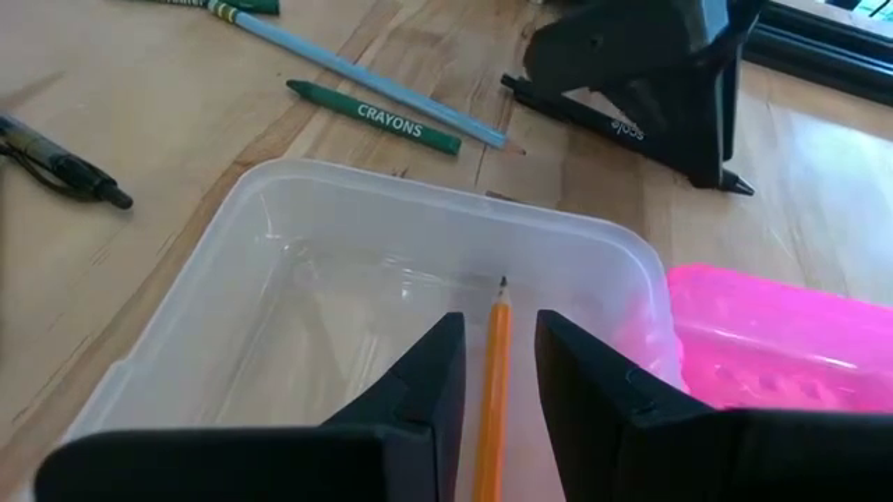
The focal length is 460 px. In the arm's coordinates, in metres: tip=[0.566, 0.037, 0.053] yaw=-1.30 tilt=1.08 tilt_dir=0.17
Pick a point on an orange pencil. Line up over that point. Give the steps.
Orange pencil: at (491, 377)
Going straight down, the gripper lands at: (460, 403)
Gap right in the image ≈ 0.008 m
Gap up in the image ≈ 0.007 m
Image right, in the arm's axes = (cos(yaw), sin(yaw)) = (cos(-1.30), sin(-1.30)) = (0.267, -0.964)
Image up, in the arm's axes = (-sin(yaw), cos(yaw)) = (0.964, 0.267)
Move = gap right * image right + gap up * image up = 0.008 * (0.267, -0.964) + 0.007 * (0.964, 0.267) = (0.009, -0.006) m
Target = tip + move = (0.566, 0.037) + (0.009, -0.006) = (0.575, 0.031) m
Length of the move = sqrt(0.009^2 + (-0.006)^2) = 0.011 m
Lined up already (within 0.02 m)? 0.011 < 0.02, so yes
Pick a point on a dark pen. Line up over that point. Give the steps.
Dark pen: at (63, 165)
Going straight down, the gripper lands at: (460, 403)
Gap right in the image ≈ -0.145 m
Gap up in the image ≈ 0.068 m
Image right, in the arm's axes = (cos(yaw), sin(yaw)) = (cos(-1.30), sin(-1.30)) = (0.267, -0.964)
Image up, in the arm's axes = (-sin(yaw), cos(yaw)) = (0.964, 0.267)
Move = gap right * image right + gap up * image up = -0.145 * (0.267, -0.964) + 0.068 * (0.964, 0.267) = (0.027, 0.158) m
Target = tip + move = (0.566, 0.037) + (0.027, 0.158) = (0.593, 0.195) m
Length of the move = sqrt(0.027^2 + 0.158^2) = 0.160 m
Lined up already (within 0.02 m)? 0.160 >= 0.02, so no
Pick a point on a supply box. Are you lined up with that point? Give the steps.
Supply box: at (279, 209)
Going straight down, the gripper lands at: (460, 403)
Gap right in the image ≈ -0.066 m
Gap up in the image ≈ 0.051 m
Image right, in the arm's axes = (cos(yaw), sin(yaw)) = (cos(-1.30), sin(-1.30)) = (0.267, -0.964)
Image up, in the arm's axes = (-sin(yaw), cos(yaw)) = (0.964, 0.267)
Move = gap right * image right + gap up * image up = -0.066 * (0.267, -0.964) + 0.051 * (0.964, 0.267) = (0.032, 0.077) m
Target = tip + move = (0.566, 0.037) + (0.032, 0.077) = (0.598, 0.114) m
Length of the move = sqrt(0.032^2 + 0.077^2) = 0.083 m
Lined up (within 0.02 m)? 0.083 >= 0.02, so no
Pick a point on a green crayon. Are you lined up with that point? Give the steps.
Green crayon: at (373, 115)
Going straight down, the gripper lands at: (460, 403)
Gap right in the image ≈ -0.044 m
Gap up in the image ≈ 0.127 m
Image right, in the arm's axes = (cos(yaw), sin(yaw)) = (cos(-1.30), sin(-1.30)) = (0.267, -0.964)
Image up, in the arm's axes = (-sin(yaw), cos(yaw)) = (0.964, 0.267)
Move = gap right * image right + gap up * image up = -0.044 * (0.267, -0.964) + 0.127 * (0.964, 0.267) = (0.111, 0.076) m
Target = tip + move = (0.566, 0.037) + (0.111, 0.076) = (0.677, 0.113) m
Length of the move = sqrt(0.111^2 + 0.076^2) = 0.135 m
Lined up (within 0.02 m)? 0.135 >= 0.02, so no
